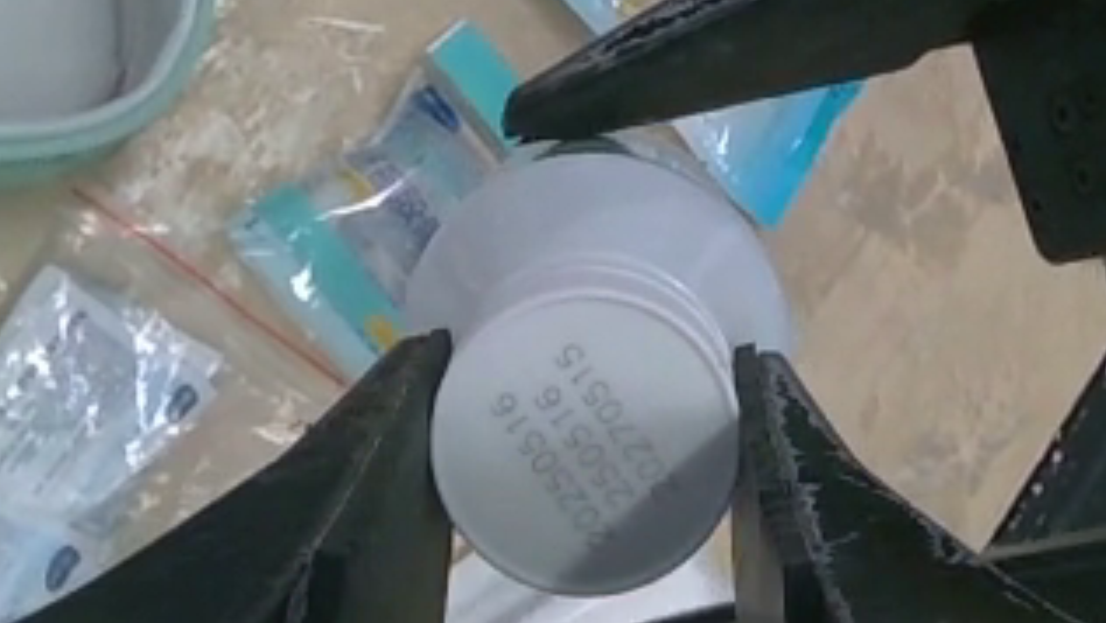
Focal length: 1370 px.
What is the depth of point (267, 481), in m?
0.101
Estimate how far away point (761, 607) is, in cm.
9.8
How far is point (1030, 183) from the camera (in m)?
0.213
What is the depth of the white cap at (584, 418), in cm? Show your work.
Real size ≈ 3.1 cm
Endpoints: (584, 257), (584, 593)
Apparent size = 593 − 257 = 336 px
Distance = focal length × real size / apparent size = 1370 × 3.1 / 336 = 12.6 cm
